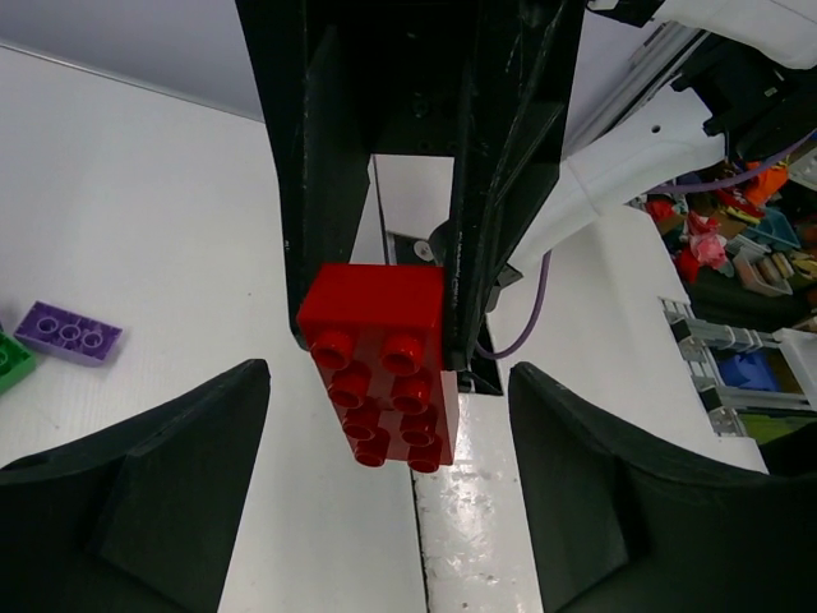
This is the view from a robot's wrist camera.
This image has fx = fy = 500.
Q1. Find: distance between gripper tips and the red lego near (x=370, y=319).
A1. 45 mm.

